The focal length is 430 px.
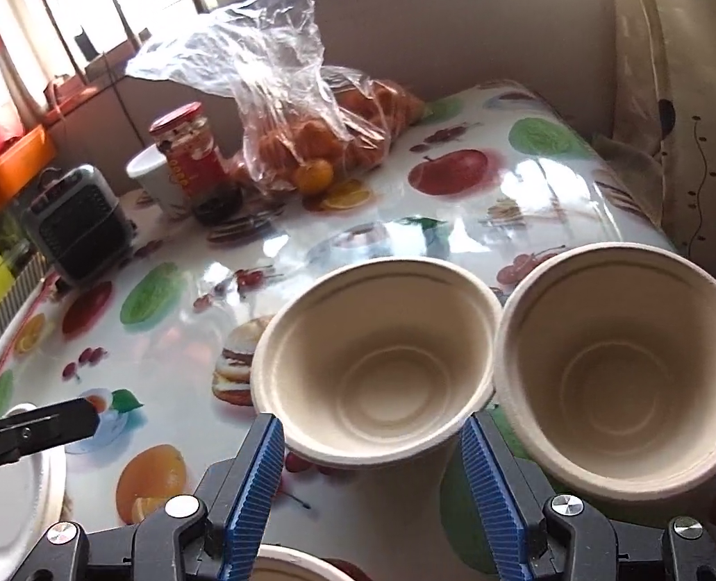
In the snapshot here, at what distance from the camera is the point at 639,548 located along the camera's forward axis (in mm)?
60

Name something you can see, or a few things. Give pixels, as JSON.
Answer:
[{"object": "curtain", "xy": [712, 84]}]

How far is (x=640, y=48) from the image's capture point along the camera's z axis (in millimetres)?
436

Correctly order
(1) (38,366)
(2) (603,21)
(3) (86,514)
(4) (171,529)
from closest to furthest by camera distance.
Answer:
(4) (171,529) → (3) (86,514) → (1) (38,366) → (2) (603,21)

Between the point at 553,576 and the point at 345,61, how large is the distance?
0.65 m

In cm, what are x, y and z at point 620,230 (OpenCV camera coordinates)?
(19.2, -4.7, 27.1)

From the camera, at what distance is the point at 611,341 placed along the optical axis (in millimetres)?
208

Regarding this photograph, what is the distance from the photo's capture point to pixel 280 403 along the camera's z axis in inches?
8.16

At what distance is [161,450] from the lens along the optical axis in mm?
261

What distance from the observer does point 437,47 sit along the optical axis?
54.8 cm

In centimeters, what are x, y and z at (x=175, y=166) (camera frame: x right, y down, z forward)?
(-20.2, -13.8, 43.0)

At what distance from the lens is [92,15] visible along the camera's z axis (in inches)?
21.36

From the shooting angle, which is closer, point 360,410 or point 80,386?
point 360,410

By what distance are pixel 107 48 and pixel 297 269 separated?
0.63 metres

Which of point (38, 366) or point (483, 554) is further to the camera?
point (38, 366)

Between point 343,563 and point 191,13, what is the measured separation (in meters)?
0.74

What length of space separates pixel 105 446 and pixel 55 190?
1.067 feet

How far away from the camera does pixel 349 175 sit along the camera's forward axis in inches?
17.24
